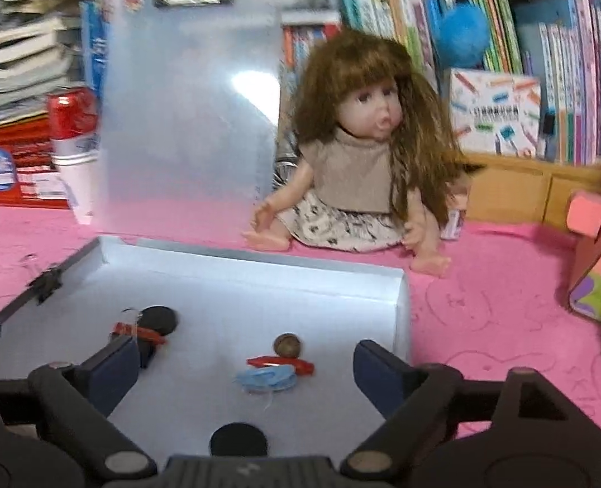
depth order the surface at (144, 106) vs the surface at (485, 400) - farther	surface at (144, 106)
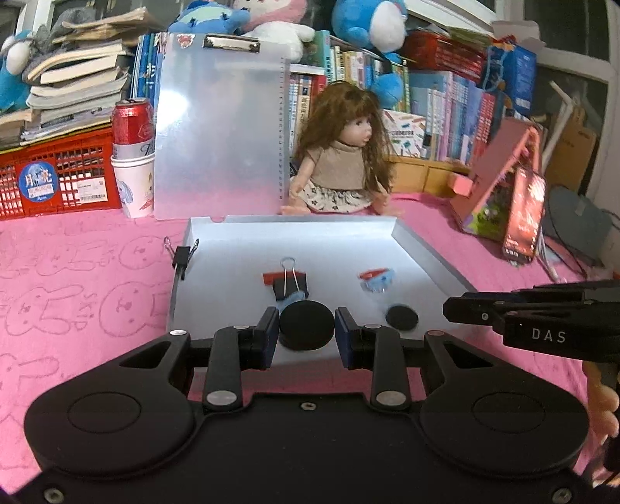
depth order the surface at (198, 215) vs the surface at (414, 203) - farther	surface at (414, 203)
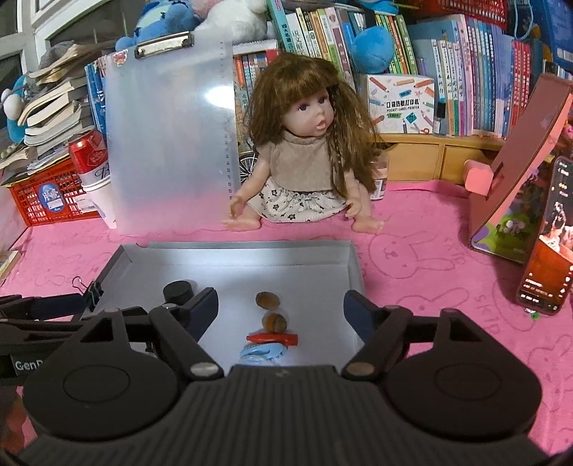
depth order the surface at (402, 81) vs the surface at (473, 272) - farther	surface at (402, 81)
